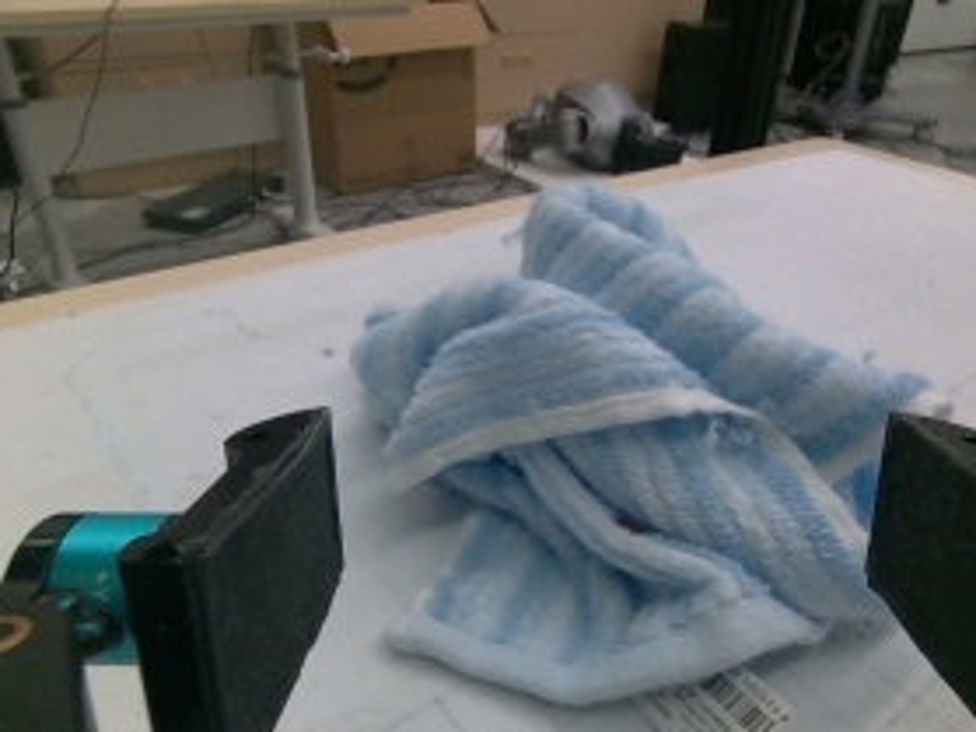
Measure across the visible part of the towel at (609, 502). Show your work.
Actual size ≈ 12.5 cm
Edge pixels: (547, 698), (688, 255)
Size in pixels = √((688 - 547)² + (698 - 255)²) = 465 px
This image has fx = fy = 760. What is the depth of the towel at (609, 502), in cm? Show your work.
Depth = focal length · actual size / size in pixels = 760 · 12.5 / 465 = 20.4 cm
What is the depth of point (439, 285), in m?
0.383
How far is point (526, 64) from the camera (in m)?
2.802
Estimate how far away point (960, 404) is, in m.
0.315
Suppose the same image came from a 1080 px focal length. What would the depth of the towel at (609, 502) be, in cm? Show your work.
Depth = focal length · actual size / size in pixels = 1080 · 12.5 / 465 = 29.0 cm
